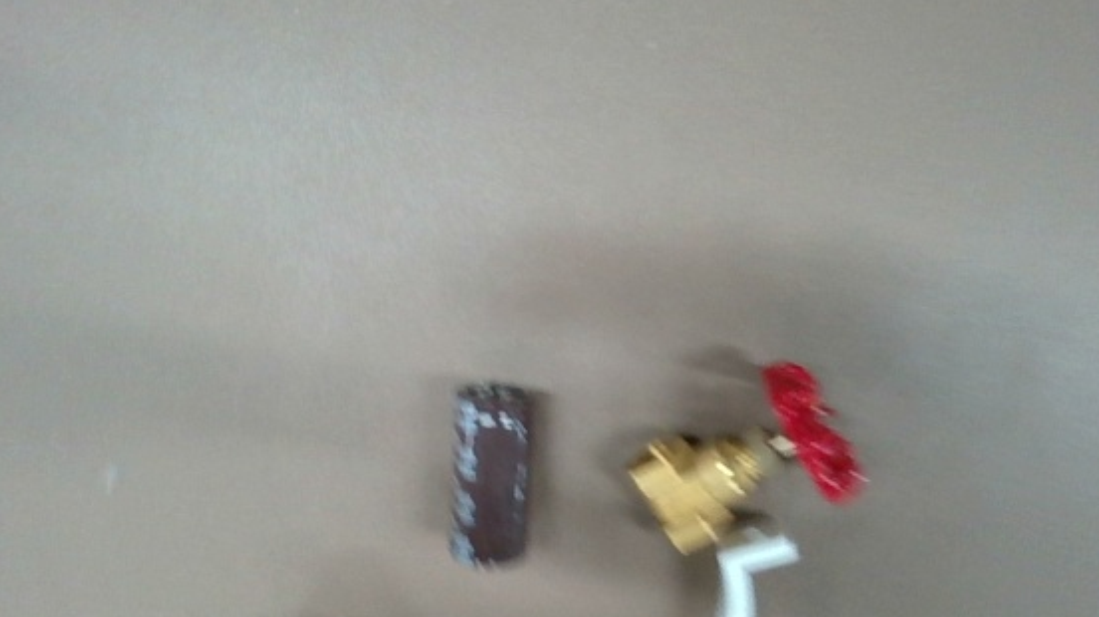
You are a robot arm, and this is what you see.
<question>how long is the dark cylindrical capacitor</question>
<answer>6.5 cm</answer>
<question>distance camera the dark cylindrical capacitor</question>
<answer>26.8 cm</answer>
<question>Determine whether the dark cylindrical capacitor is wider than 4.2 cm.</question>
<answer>No</answer>
